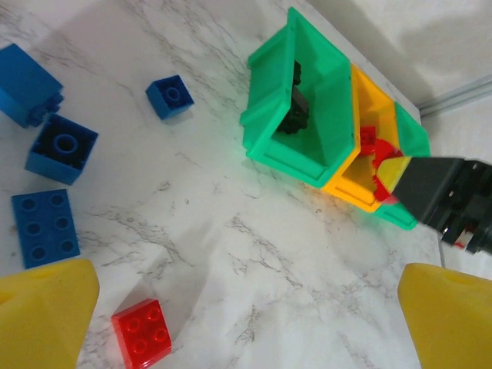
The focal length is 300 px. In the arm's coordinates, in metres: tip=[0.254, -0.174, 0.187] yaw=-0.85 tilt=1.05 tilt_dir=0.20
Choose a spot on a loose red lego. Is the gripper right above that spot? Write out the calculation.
Loose red lego: at (143, 332)
Spot straight below the gripper: (94, 280)
Gap right in the image ≈ 0.034 m
Gap up in the image ≈ -0.035 m
Image right, in the arm's axes = (cos(yaw), sin(yaw)) = (cos(-0.85), sin(-0.85)) = (0.660, -0.751)
Image up, in the arm's axes = (-sin(yaw), cos(yaw)) = (0.751, 0.660)
Move = gap right · image right + gap up · image up = 0.034 · (0.660, -0.751) + (-0.035) · (0.751, 0.660) = (-0.004, -0.049) m
New position = tip + move = (0.254, -0.174) + (-0.004, -0.049) = (0.250, -0.223) m
Distance to move = √((-0.004)² + (-0.049)²) = 0.049 m
Lined up (within 0.02 m)? 0.049 ≥ 0.02, so no
